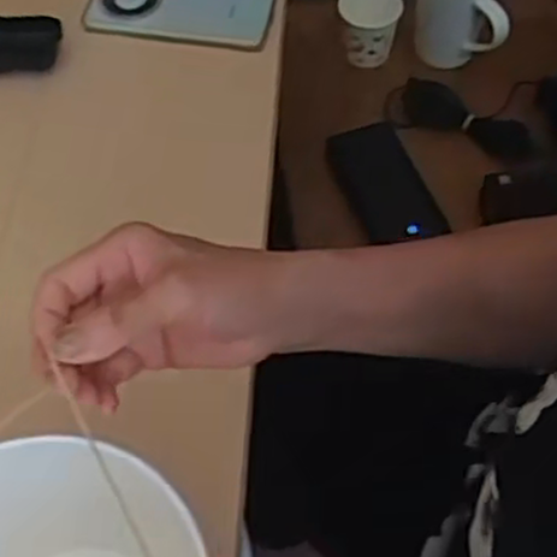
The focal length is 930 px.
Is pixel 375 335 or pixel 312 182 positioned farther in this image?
pixel 312 182

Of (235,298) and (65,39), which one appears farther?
(65,39)

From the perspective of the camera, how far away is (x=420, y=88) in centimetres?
103.2

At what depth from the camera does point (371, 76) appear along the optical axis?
1.103 metres

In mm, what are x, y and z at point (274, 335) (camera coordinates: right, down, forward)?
(-2, 29, 486)

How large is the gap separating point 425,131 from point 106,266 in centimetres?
63.4

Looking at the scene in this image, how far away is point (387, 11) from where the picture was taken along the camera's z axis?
1.032 meters

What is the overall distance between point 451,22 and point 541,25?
0.203m

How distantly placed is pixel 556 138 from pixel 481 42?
0.538ft

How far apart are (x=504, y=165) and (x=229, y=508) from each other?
53.5 cm

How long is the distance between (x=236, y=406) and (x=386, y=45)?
58.6 cm

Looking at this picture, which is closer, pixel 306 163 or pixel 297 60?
pixel 306 163

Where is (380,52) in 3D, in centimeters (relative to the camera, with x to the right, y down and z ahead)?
(12.1, -26.6, 107.2)

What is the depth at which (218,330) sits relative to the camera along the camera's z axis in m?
0.468

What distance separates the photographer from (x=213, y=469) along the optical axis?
62.7 centimetres

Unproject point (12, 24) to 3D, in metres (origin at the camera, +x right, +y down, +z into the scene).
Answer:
(-0.234, -0.223, 0.798)

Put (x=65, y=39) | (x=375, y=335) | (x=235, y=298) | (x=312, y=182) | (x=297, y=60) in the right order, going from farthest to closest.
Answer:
(x=297, y=60)
(x=312, y=182)
(x=65, y=39)
(x=375, y=335)
(x=235, y=298)

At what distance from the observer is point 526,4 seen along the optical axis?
1.169m

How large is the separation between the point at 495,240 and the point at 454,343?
0.064m

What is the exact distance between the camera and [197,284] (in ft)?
1.490

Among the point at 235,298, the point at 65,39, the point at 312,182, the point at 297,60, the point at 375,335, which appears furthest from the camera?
the point at 297,60

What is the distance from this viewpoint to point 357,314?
500mm

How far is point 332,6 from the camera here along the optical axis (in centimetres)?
109.6
